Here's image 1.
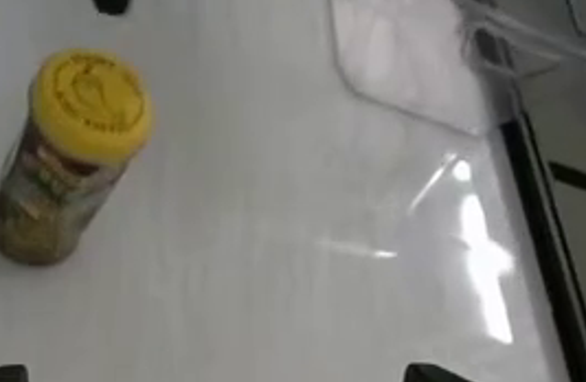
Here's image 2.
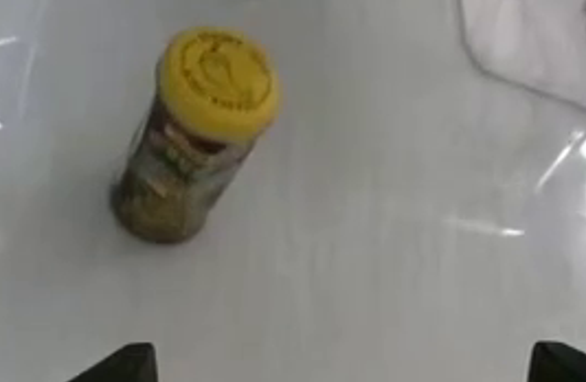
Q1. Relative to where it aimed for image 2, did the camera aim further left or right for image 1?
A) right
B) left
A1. A

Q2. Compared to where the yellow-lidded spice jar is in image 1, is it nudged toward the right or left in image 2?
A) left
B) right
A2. B

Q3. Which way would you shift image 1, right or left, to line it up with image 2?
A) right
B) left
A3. A

